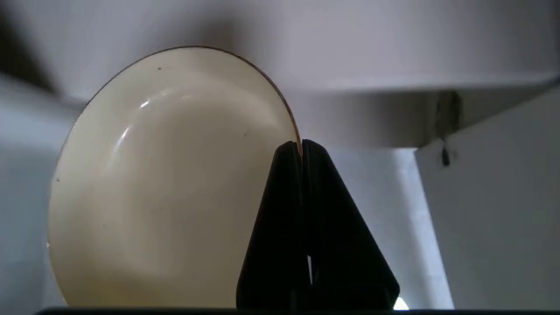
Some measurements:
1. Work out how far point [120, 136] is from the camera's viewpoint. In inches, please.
about 6.9 inches
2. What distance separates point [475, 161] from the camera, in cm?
about 32.1 centimetres
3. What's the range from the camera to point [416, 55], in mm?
about 228 millimetres
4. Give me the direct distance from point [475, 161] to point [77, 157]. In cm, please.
about 37.2 centimetres
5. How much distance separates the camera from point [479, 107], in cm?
about 30.0 centimetres
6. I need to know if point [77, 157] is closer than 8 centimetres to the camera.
nope
